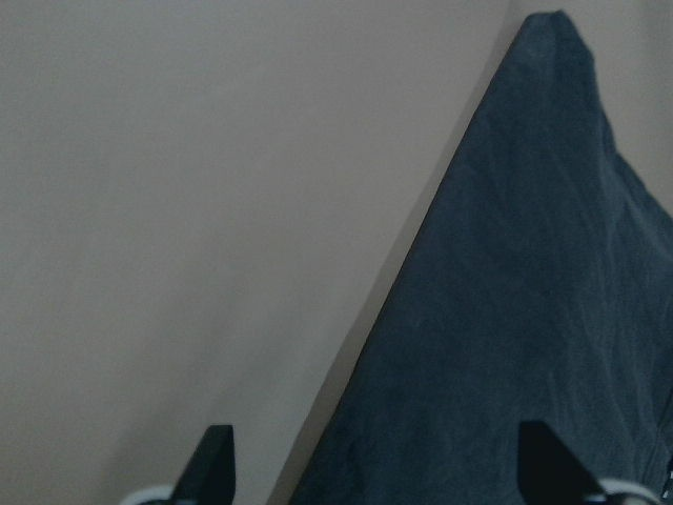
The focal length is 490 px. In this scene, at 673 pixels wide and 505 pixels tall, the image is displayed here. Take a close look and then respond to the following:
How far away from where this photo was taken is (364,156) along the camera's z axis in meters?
0.252

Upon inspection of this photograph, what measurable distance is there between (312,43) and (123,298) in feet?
0.490

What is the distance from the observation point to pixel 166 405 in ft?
0.616

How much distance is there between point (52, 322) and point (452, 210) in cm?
20.6

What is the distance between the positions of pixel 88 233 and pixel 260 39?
0.380 ft

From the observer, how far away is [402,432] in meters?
0.240

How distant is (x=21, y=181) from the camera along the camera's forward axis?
0.169 metres

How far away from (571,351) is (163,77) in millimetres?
282

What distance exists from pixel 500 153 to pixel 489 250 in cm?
6.4

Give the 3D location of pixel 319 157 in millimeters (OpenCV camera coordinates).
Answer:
(-9, -47, 237)

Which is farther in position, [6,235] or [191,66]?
[191,66]

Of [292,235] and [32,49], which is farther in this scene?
[292,235]

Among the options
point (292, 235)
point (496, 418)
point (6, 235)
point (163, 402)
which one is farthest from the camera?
point (496, 418)

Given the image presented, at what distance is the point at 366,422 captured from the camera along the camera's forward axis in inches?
9.15

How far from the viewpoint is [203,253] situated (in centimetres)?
20.2

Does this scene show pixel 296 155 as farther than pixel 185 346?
Yes

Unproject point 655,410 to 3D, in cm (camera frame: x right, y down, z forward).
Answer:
(24.3, 11.9, 37.1)

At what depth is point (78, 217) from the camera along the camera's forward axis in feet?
0.584

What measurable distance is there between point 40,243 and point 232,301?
0.241ft

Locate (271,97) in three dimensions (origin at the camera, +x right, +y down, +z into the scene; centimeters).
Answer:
(-3.0, -7.3, 22.5)

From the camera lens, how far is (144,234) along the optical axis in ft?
0.623

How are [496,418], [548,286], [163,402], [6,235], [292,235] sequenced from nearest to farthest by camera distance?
[6,235], [163,402], [292,235], [496,418], [548,286]

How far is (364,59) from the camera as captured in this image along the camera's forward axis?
258 mm
